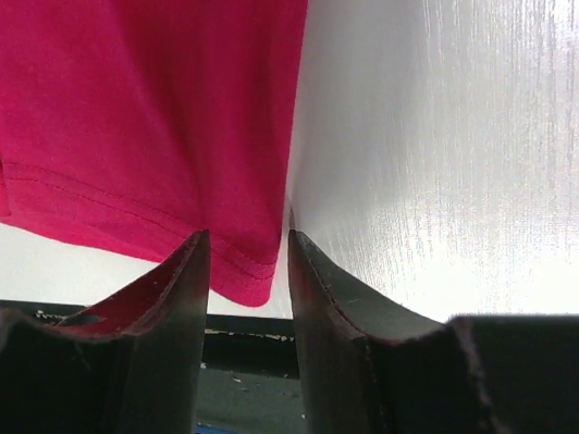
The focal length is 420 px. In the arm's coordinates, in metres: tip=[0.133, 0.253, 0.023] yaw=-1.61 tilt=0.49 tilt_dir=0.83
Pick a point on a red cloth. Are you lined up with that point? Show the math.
Red cloth: at (98, 79)
Going straight down, the gripper lands at: (245, 234)
Offset right in the picture ≈ -0.052 m
Offset up in the picture ≈ 0.050 m
Picture right, in the arm's axes = (cos(yaw), sin(yaw)) = (cos(-1.61), sin(-1.61)) = (-0.039, -0.999)
Picture up, in the arm's axes = (-sin(yaw), cos(yaw)) = (0.999, -0.039)
Move = offset right * picture right + offset up * picture up = -0.052 * (-0.039, -0.999) + 0.050 * (0.999, -0.039) = (0.052, 0.050) m
Target = tip + move = (0.133, 0.253) + (0.052, 0.050) = (0.185, 0.303) m
Length of the move = sqrt(0.052^2 + 0.050^2) = 0.072 m
Lined up (within 0.02 m)? 0.072 >= 0.02, so no
